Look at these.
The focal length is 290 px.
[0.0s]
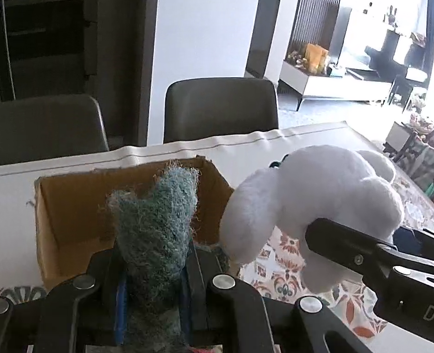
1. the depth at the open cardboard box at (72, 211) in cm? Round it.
Roughly 35 cm
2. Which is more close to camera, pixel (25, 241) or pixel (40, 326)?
Pixel (40, 326)
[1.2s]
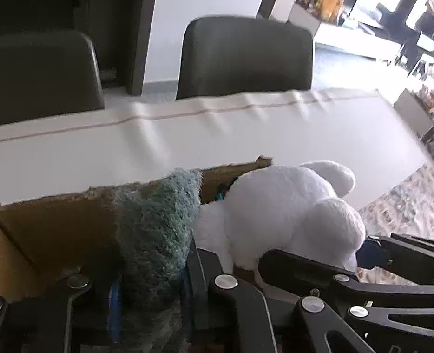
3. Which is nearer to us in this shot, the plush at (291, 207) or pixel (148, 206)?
Pixel (148, 206)
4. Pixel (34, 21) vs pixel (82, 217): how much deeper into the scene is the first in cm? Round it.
Roughly 144 cm
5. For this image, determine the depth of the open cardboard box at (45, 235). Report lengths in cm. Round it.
Roughly 19 cm
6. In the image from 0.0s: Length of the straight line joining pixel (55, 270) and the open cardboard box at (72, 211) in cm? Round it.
Roughly 9 cm
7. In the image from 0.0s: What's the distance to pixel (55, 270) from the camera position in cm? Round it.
Roughly 30 cm
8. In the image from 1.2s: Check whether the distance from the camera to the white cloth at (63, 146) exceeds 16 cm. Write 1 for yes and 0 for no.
1
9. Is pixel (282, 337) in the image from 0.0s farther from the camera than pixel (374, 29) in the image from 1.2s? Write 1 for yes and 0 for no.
0
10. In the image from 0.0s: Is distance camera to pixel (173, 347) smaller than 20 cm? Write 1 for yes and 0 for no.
1
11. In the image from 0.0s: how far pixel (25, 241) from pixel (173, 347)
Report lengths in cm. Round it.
Roughly 40 cm
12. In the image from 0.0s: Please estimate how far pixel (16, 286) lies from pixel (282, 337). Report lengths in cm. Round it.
Roughly 41 cm
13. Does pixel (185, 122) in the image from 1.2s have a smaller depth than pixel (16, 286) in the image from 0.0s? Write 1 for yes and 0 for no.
0
